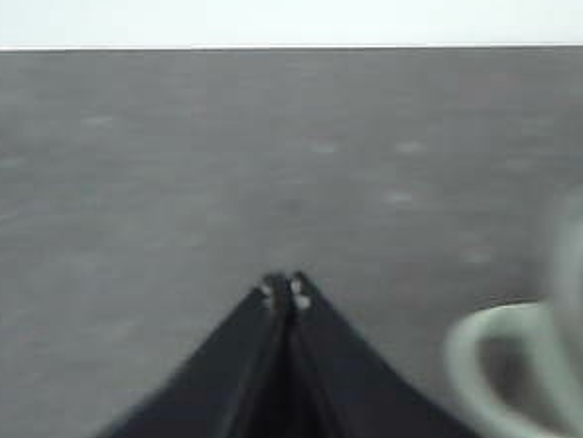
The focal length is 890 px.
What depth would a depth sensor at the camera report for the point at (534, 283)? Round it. 54 centimetres
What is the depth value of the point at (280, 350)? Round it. 11 centimetres
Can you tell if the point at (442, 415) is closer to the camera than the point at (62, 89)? Yes
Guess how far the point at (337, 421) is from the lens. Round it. 9 centimetres
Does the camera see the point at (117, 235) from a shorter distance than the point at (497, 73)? Yes
